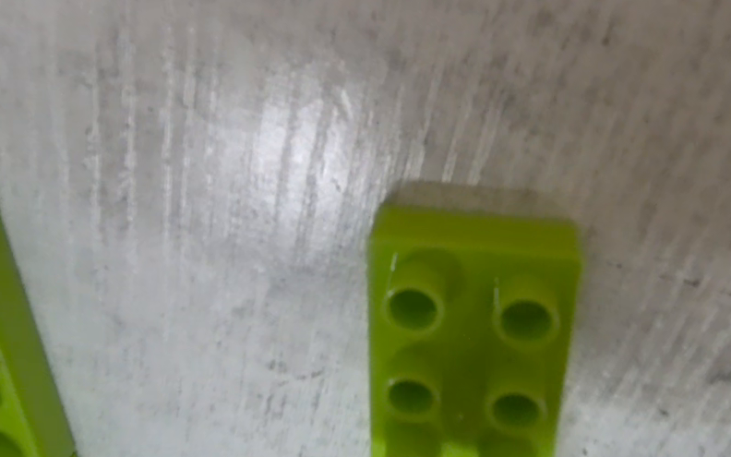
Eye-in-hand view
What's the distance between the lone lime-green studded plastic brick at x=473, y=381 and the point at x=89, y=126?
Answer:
7.4 cm
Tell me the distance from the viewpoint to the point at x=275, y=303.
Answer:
11.5 cm
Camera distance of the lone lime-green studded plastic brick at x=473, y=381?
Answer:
9.9 cm
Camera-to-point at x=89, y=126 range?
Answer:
10.4 cm
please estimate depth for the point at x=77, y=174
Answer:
10.9 cm
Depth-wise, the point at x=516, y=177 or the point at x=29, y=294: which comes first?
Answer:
the point at x=516, y=177
